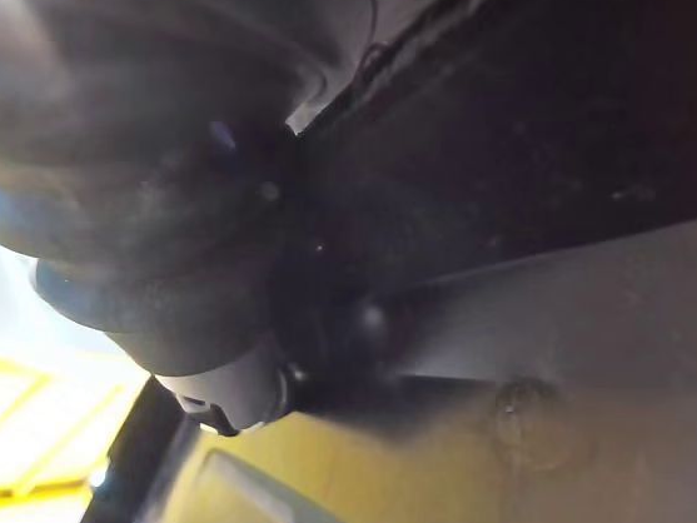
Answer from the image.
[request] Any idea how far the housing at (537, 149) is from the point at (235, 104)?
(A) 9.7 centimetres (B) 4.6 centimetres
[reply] (B) 4.6 centimetres
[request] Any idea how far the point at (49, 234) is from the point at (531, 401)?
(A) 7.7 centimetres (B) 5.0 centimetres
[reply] (A) 7.7 centimetres
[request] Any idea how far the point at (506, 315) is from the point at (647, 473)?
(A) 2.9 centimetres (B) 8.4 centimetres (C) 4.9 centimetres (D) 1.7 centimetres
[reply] (A) 2.9 centimetres
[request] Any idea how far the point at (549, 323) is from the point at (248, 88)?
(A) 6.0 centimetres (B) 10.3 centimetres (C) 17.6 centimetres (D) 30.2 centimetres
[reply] (A) 6.0 centimetres
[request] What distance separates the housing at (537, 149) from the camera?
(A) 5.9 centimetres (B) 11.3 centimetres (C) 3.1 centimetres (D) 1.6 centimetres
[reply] (A) 5.9 centimetres
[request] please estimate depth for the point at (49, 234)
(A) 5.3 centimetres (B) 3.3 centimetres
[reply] (A) 5.3 centimetres
